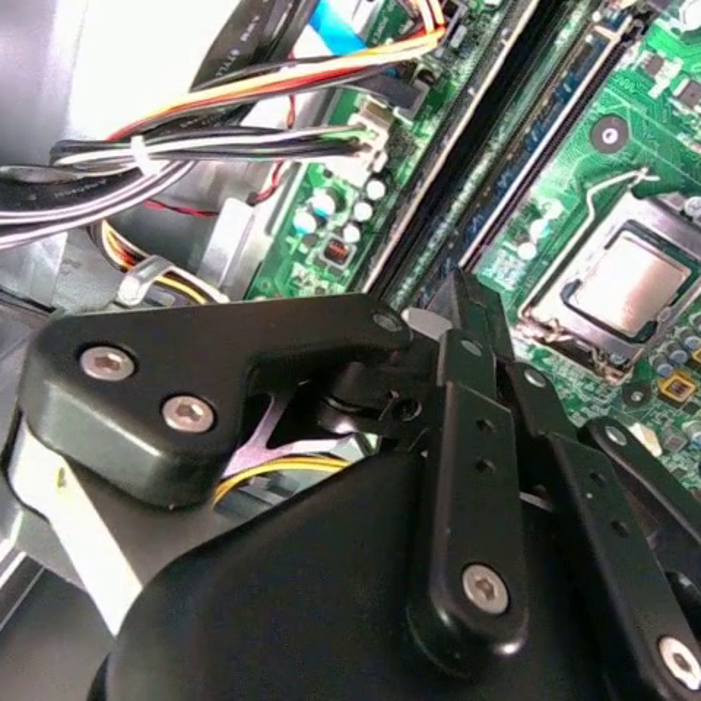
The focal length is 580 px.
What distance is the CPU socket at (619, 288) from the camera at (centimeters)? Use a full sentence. The distance from the camera to the CPU socket at (619, 288) is 20.6 cm.
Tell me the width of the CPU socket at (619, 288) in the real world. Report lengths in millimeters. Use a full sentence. For the CPU socket at (619, 288), the width is 66 mm.
